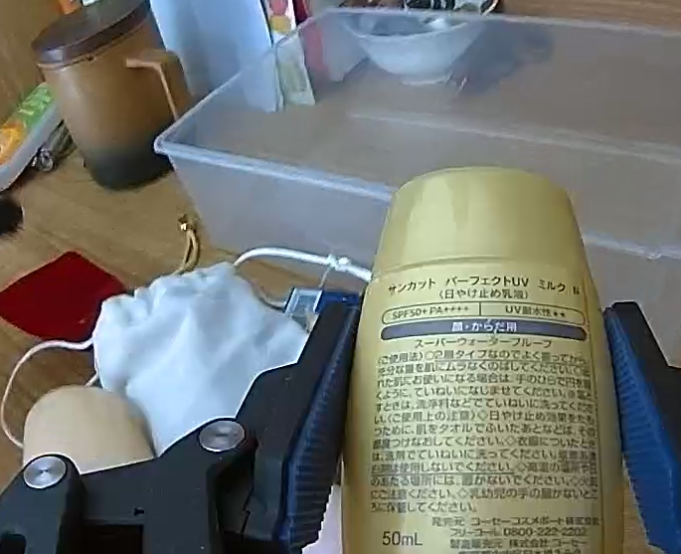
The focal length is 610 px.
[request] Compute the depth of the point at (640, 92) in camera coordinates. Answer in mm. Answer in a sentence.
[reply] In this image, the depth of the point at (640, 92) is roughly 294 mm.
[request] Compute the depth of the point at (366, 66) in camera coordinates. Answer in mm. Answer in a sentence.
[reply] In this image, the depth of the point at (366, 66) is roughly 397 mm.
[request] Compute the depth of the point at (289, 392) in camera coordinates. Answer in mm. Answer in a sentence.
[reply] In this image, the depth of the point at (289, 392) is roughly 94 mm.
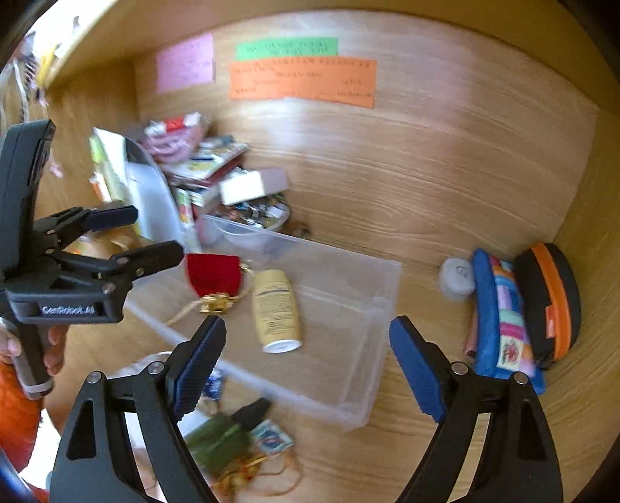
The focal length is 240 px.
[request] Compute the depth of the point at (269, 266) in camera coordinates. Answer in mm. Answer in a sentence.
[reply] In this image, the depth of the point at (269, 266) is roughly 315 mm.
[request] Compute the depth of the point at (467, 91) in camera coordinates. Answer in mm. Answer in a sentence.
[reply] In this image, the depth of the point at (467, 91) is roughly 172 mm.
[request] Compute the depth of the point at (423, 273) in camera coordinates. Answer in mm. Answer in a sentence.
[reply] In this image, the depth of the point at (423, 273) is roughly 330 mm.
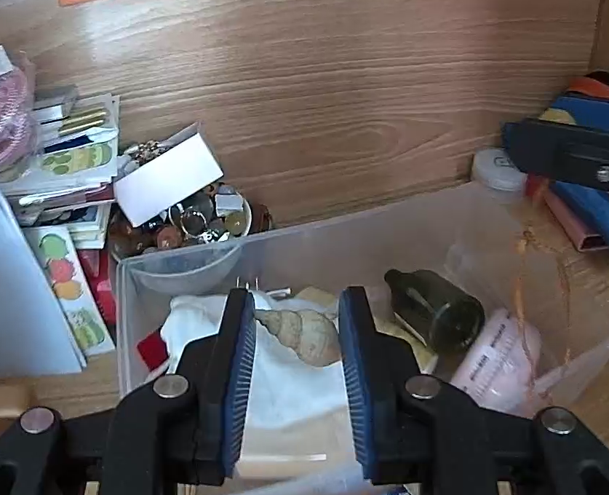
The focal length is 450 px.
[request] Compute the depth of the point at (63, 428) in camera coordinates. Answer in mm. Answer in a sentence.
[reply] In this image, the depth of the point at (63, 428) is roughly 73 mm.
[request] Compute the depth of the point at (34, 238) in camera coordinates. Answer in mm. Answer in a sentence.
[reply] In this image, the depth of the point at (34, 238) is roughly 229 mm.
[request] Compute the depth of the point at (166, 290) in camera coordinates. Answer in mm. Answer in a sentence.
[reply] In this image, the depth of the point at (166, 290) is roughly 290 mm.
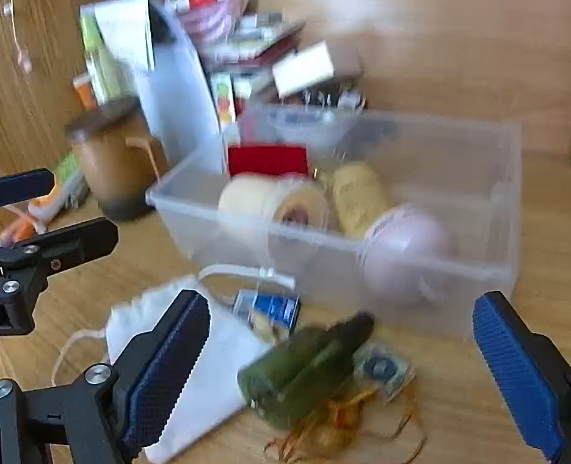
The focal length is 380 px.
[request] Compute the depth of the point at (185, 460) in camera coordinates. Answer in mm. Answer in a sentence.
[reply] In this image, the depth of the point at (185, 460) is roughly 192 mm.
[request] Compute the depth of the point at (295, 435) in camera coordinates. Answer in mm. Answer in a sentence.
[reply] In this image, the depth of the point at (295, 435) is roughly 181 mm.
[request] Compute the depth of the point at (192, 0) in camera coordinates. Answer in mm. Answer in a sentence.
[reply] In this image, the depth of the point at (192, 0) is roughly 368 mm.
